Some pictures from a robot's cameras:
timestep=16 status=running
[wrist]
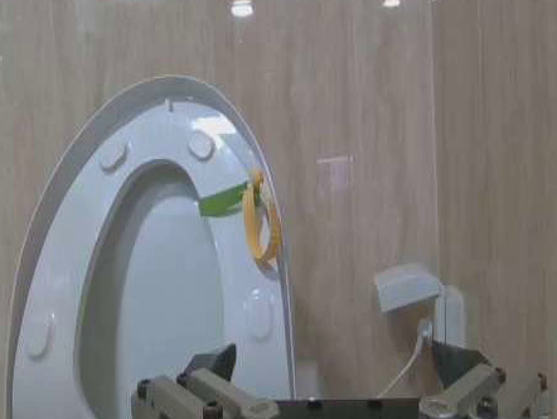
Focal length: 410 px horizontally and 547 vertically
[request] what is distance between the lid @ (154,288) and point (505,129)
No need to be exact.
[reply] 54 cm
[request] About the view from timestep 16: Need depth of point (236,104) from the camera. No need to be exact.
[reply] 90 cm
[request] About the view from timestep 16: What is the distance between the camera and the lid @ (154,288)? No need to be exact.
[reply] 63 cm
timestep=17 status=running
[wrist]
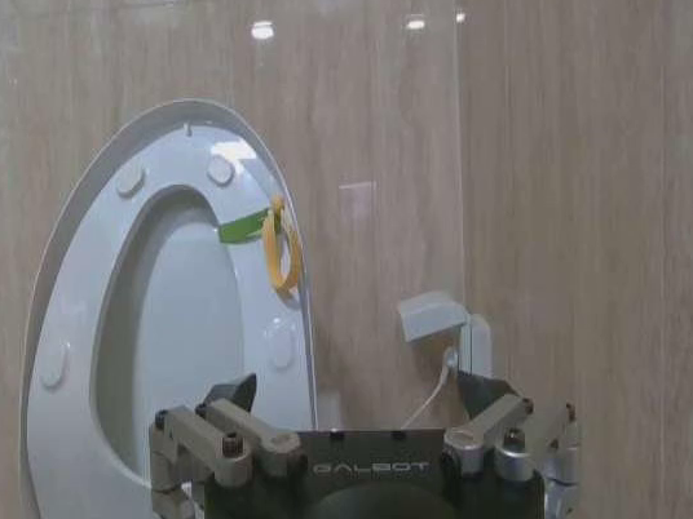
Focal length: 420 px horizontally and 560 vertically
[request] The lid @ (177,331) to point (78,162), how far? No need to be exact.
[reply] 46 cm
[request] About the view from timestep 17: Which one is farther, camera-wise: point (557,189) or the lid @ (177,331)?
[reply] the lid @ (177,331)
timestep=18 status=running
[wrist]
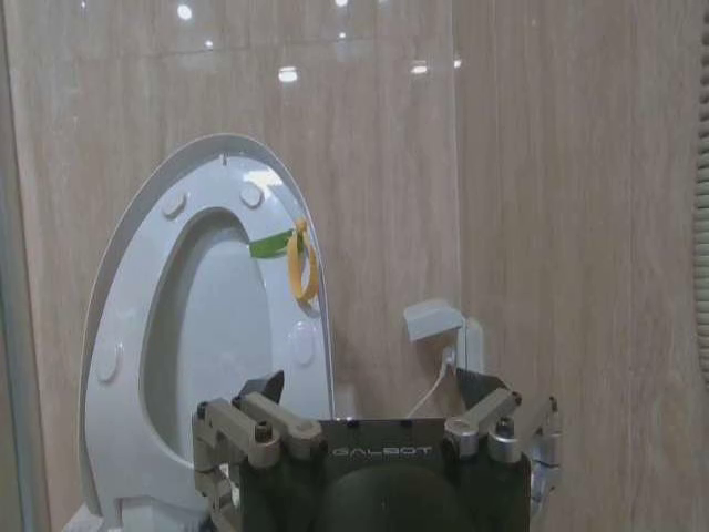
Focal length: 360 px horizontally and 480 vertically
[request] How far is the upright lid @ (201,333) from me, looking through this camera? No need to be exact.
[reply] 60 cm
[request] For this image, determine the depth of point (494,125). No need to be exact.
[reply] 66 cm
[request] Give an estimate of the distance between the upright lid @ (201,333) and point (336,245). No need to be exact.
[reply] 37 cm
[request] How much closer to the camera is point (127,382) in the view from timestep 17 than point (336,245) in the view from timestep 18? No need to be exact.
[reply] 28 cm
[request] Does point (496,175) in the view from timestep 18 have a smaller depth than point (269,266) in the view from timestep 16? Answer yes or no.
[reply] no
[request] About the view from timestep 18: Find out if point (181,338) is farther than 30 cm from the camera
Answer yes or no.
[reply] yes
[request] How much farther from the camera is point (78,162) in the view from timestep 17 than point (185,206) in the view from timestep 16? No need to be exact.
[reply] 22 cm
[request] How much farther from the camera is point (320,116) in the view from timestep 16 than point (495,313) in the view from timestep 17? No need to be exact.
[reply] 15 cm
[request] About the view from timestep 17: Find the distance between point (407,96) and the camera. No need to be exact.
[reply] 87 cm
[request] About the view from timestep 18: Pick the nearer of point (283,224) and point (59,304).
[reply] point (283,224)
